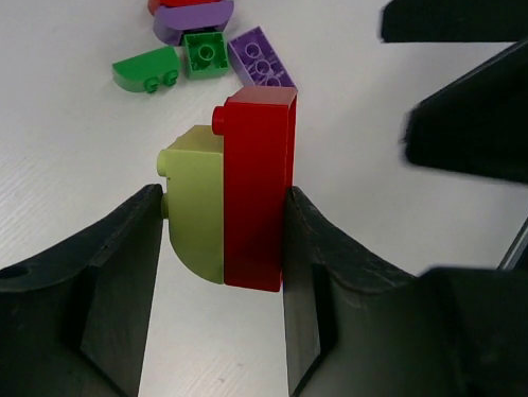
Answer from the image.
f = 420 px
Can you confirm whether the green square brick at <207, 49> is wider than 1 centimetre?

Yes

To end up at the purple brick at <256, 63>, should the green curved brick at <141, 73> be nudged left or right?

Right

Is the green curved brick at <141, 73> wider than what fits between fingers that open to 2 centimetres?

Yes

